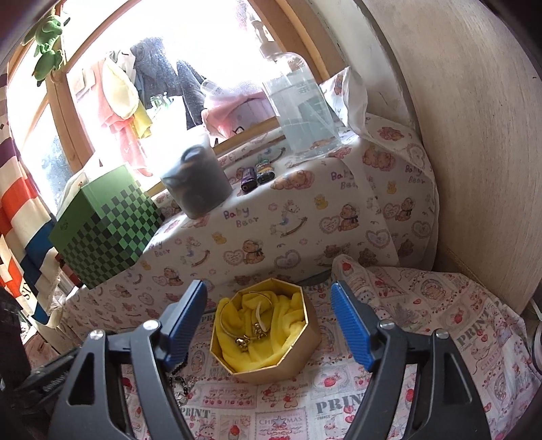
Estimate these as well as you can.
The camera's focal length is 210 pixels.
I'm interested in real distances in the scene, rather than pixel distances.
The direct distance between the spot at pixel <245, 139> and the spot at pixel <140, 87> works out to 584 millimeters.
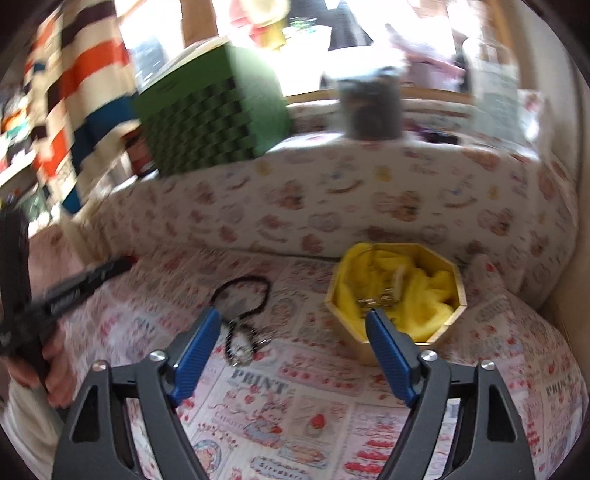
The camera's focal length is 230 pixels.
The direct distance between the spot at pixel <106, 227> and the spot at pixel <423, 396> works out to 695 millimeters.
